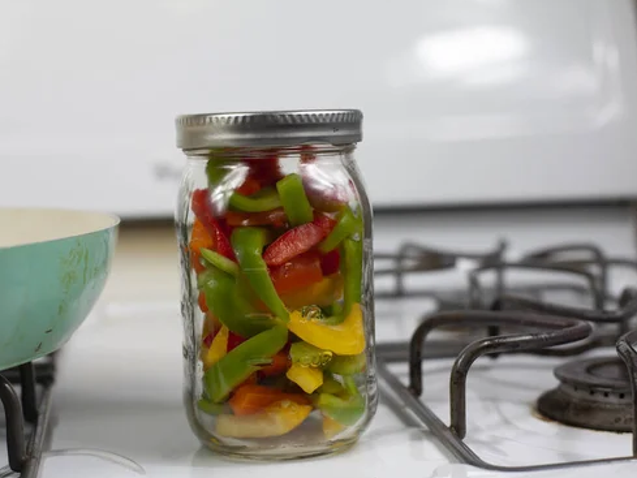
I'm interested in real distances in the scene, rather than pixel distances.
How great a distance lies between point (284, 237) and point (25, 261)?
0.42 ft

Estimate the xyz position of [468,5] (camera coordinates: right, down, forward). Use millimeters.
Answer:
(157, -244, 946)

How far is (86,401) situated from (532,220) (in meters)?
0.56

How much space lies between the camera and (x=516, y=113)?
94cm

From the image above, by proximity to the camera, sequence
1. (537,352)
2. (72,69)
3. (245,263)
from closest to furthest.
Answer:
(245,263), (537,352), (72,69)

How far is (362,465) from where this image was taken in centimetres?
46

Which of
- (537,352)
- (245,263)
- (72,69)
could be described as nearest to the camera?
(245,263)

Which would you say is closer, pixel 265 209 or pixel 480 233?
pixel 265 209

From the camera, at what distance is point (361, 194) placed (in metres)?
0.50

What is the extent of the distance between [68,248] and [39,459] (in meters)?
0.11

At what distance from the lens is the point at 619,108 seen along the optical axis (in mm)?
948

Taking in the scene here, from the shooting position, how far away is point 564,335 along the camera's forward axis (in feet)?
1.74

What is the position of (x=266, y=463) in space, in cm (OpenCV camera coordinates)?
(-3, 12, 47)

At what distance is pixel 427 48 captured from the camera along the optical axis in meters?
0.93

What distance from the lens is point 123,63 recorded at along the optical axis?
0.89m

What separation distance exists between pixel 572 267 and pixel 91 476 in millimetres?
478

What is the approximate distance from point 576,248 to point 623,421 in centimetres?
41

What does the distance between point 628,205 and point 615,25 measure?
0.19 meters

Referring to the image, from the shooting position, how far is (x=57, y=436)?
1.70 feet

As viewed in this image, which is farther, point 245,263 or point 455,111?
point 455,111

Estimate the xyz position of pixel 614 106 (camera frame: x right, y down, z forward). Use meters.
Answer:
(0.31, -0.14, 0.95)

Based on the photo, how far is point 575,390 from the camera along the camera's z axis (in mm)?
537

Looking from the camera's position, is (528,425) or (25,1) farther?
(25,1)
